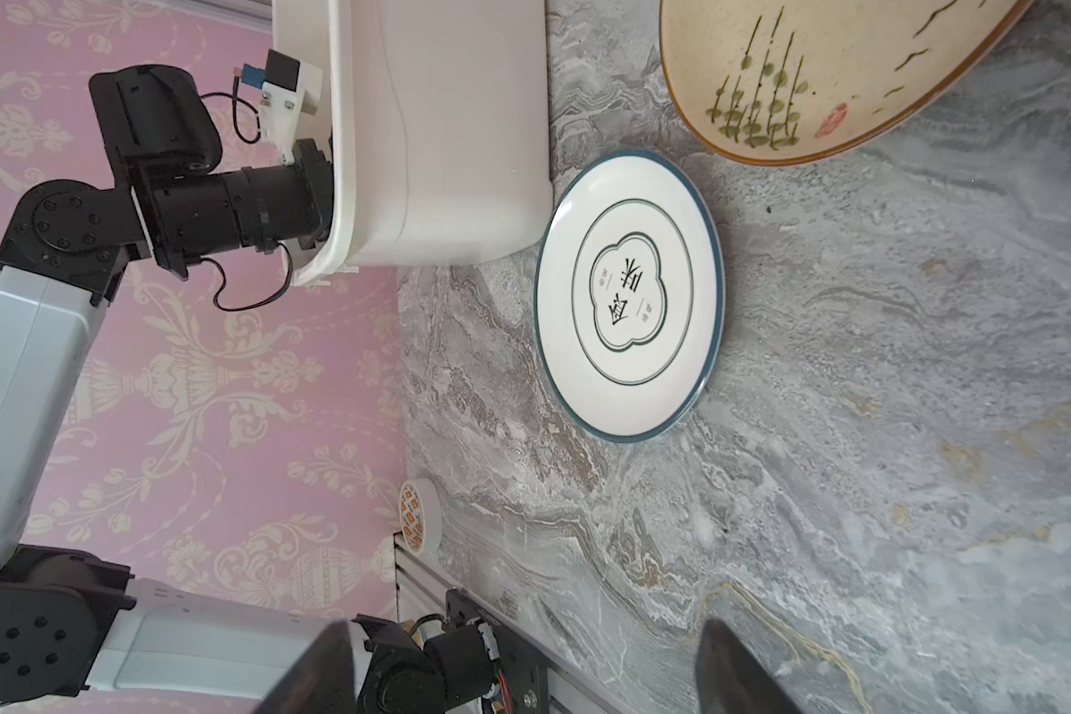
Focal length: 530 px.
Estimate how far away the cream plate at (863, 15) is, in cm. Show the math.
Physical size: about 15.9 cm
Edge pixels: (659, 29), (1008, 29)
Apparent size = 1008 - 659 = 349 px
Depth = focal length * physical size / apparent size = 530 * 15.9 / 349 = 24.1 cm
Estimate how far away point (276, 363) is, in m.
0.75
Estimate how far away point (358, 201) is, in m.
0.35
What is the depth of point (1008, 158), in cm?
19.8
